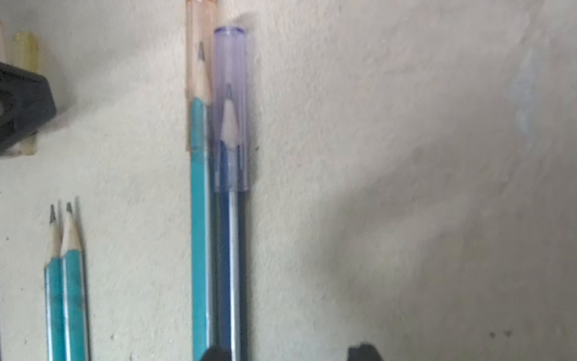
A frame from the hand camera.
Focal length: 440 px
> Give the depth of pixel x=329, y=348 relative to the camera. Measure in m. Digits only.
0.129
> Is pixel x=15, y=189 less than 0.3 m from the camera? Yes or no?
yes
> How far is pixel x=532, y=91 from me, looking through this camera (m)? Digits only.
0.107
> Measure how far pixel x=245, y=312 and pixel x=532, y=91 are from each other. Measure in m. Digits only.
0.098
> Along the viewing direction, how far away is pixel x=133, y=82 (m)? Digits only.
0.162
